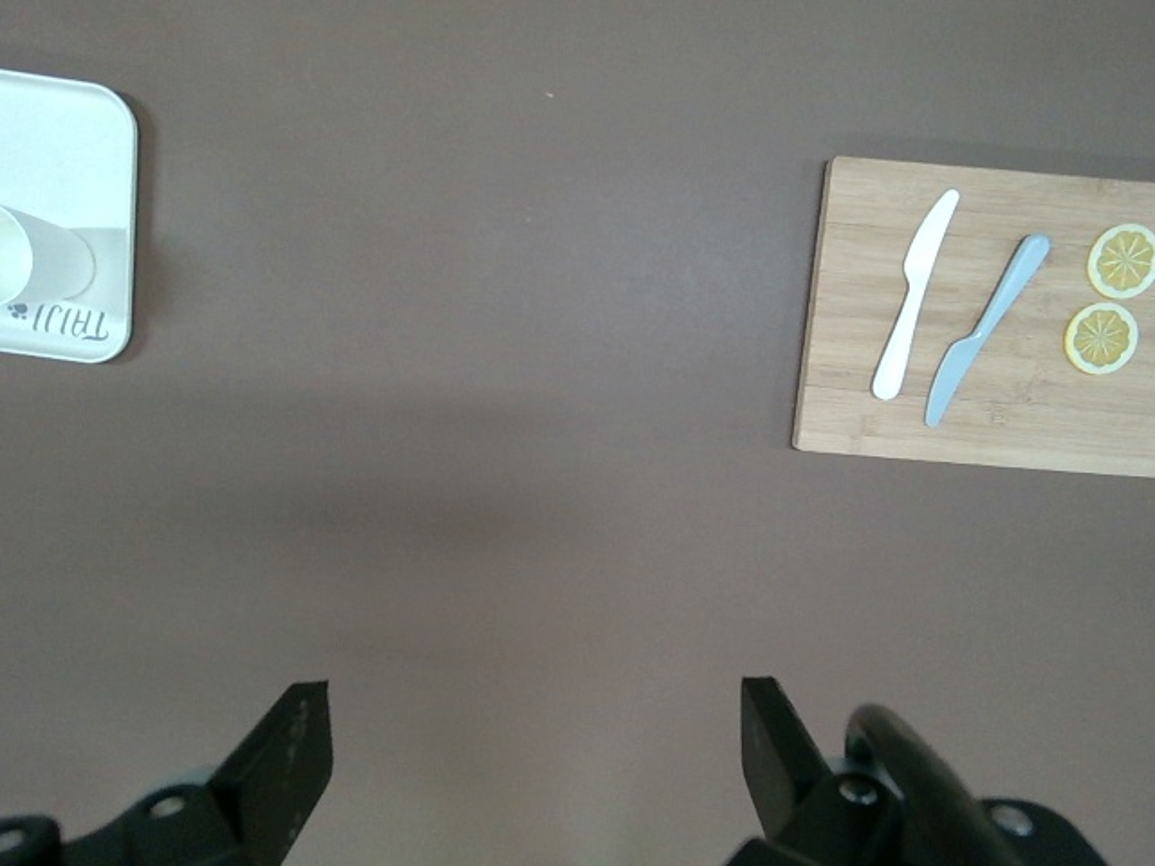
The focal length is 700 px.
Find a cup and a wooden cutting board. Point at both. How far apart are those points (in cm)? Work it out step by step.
Cup: pixel (46, 260), depth ≈ 51.6 cm
Wooden cutting board: pixel (1024, 410), depth ≈ 58.2 cm
Offset in the image plane ≈ 77.9 cm
Depth offset = 58.2 − 51.6 = 6.6 cm
Straight-line distance = √(offset in the image plane² + depth offset²) = √(77.9² + 6.6²) = 78.2 cm
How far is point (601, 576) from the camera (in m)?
0.616
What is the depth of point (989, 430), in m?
0.584
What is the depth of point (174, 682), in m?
0.628
